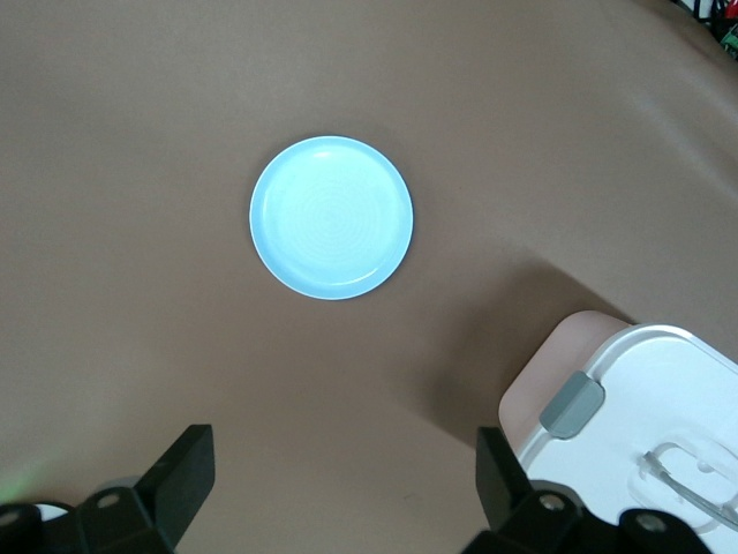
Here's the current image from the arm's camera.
**lateral/vertical alignment correction for the light blue plate at 331,207
(in centimetres) Just the number. Count right and down as positive.**
-4, -12

**Is the gripper going to be short of the light blue plate at 331,207 even after moving 82 centimetres in the direction it points?**
No.

